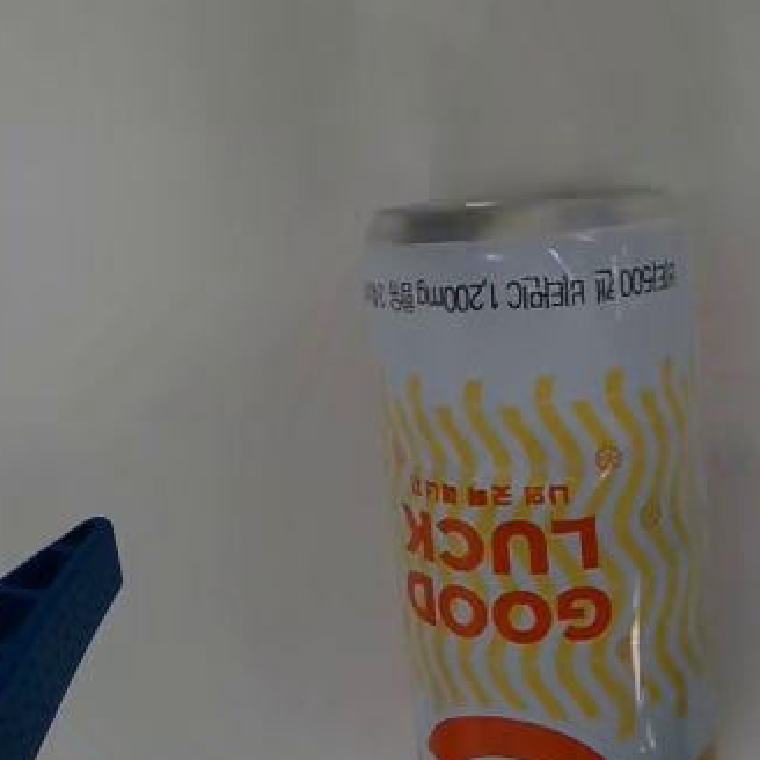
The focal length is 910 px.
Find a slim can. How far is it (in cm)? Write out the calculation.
Position in the image: (552, 598)
Endpoints: (407, 618), (703, 598)
Apparent span = sqrt((703 - 407)**2 + (618 - 598)**2) = 297 px
Real span ~ 4.6 cm
Depth = focal length * real span / apparent span = 910 * 4.6 / 297 = 14.1 cm
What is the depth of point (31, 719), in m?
0.111
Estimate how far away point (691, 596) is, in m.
0.138
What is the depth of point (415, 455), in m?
0.136
